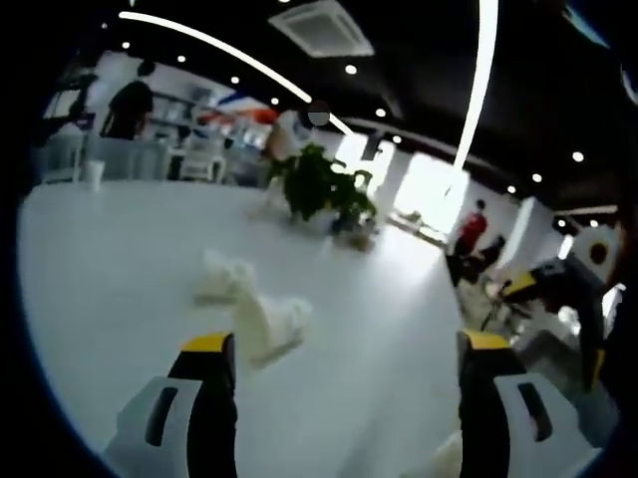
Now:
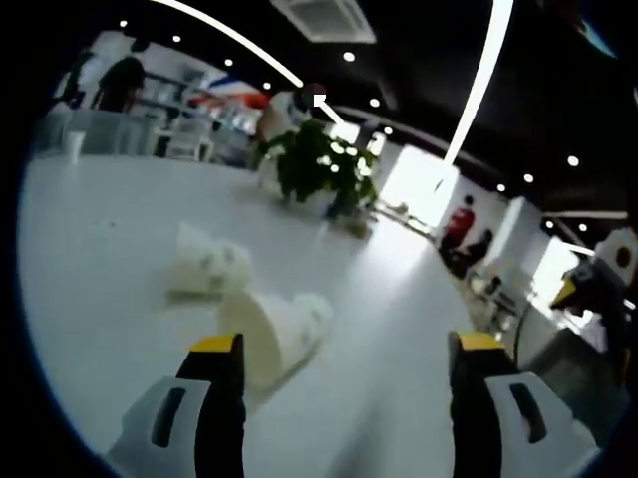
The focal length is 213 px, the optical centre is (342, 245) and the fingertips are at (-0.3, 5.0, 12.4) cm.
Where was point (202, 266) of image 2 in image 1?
[222, 279]
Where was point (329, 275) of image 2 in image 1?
[333, 286]
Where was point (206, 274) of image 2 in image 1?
[224, 284]
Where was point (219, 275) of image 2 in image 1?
[234, 285]
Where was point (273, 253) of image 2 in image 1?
[279, 267]
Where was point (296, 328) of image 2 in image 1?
[284, 327]
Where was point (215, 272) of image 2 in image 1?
[231, 282]
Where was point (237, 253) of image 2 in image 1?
[248, 269]
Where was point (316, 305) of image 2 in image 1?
[303, 306]
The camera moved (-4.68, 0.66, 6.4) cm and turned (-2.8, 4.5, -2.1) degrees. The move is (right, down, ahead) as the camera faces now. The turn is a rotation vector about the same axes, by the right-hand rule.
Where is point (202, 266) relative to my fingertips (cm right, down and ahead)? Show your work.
Match in image 1: (222, 279)
Lens distortion: too large to triangulate
Estimated depth ≈ 15.7 cm
Right of the camera ≈ -12.2 cm
Down from the camera ≈ 1.8 cm
Offset = (right, down, depth) − fingertips = (-12.2, 1.8, 15.7) − (-0.3, 5.0, 12.4) = (-11.9, -3.2, 3.3) cm
Between the fingers? no
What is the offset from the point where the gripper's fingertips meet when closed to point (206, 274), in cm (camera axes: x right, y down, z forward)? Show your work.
Match in image 1: (224, 284)
Lens distortion: too large to triangulate
Estimated depth ≈ 16.1 cm
Right of the camera ≈ -12.1 cm
Down from the camera ≈ 2.6 cm
Offset = (right, down, depth) − fingertips = (-12.1, 2.6, 16.1) − (-0.3, 5.0, 12.4) = (-11.8, -2.4, 3.7) cm
Between the fingers? no
